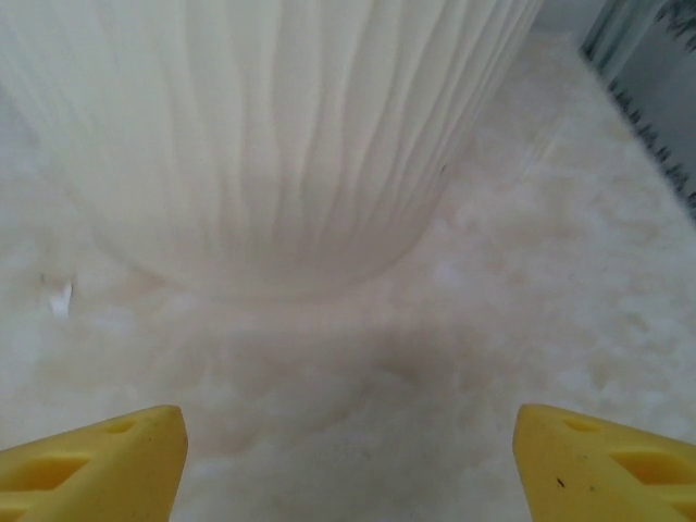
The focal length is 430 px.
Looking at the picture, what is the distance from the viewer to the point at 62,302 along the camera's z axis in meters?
0.20

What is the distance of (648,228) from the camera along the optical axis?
285 mm

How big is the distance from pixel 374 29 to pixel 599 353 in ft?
0.65

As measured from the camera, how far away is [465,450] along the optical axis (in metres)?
0.18

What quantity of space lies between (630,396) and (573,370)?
29 millimetres

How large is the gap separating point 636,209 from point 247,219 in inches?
10.86

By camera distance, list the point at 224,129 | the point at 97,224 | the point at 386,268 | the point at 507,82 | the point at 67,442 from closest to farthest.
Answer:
the point at 67,442, the point at 224,129, the point at 97,224, the point at 386,268, the point at 507,82

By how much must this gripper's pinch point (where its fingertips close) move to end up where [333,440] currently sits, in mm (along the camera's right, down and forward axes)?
(-7, 38, 85)

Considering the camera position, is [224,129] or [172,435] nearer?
[172,435]

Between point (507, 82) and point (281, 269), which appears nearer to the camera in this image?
point (281, 269)

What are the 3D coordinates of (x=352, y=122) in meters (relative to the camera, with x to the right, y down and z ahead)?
(0.001, -0.044, 0.132)

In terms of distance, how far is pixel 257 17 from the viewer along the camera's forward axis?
0.325 feet

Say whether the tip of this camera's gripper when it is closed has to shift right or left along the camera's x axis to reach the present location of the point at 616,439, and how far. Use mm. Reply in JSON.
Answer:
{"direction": "right", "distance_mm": 45}

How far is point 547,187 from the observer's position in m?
0.30

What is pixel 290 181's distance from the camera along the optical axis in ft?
0.48

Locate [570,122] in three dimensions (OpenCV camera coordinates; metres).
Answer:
(0.185, -0.119, 0.353)

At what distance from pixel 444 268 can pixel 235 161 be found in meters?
0.14

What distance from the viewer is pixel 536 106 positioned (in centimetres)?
36.1

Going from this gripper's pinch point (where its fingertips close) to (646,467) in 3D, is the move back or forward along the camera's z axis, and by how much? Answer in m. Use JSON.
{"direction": "back", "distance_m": 0.022}

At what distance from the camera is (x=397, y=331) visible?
0.700 feet

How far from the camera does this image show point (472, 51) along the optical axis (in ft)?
0.43

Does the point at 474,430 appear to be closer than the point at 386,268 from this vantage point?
Yes

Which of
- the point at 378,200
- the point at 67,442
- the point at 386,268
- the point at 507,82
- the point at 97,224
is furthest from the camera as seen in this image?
the point at 507,82

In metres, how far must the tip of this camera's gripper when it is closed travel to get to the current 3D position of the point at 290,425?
0.10

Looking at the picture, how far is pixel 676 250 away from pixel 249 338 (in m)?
0.28

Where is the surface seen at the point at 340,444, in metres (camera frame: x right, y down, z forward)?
(-0.003, 0.074, 0.178)

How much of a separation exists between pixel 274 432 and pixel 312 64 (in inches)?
5.51
